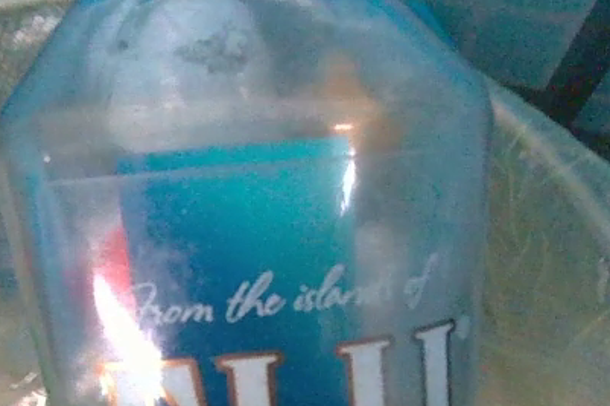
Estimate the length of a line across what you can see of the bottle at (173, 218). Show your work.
True size: about 4.7 cm
Edges: (6, 218), (482, 218)
Size in the image = 482 - 6 = 476 px
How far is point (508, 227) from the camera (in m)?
0.182
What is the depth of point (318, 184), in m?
0.050
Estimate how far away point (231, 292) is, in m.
0.050
